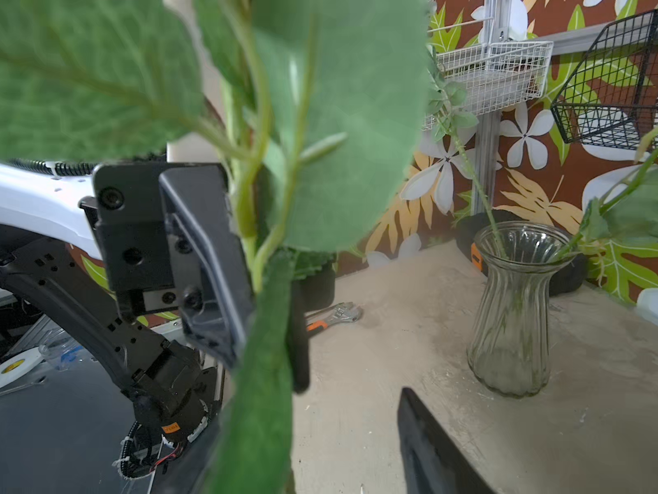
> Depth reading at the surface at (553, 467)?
Approximately 32.8 cm.
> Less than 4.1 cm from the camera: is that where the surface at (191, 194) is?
No
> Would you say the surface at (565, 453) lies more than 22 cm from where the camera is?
Yes
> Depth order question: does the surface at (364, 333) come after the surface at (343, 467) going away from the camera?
Yes
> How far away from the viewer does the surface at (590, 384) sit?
Roughly 39.6 cm.
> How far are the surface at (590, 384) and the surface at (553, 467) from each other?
roughly 13.7 cm
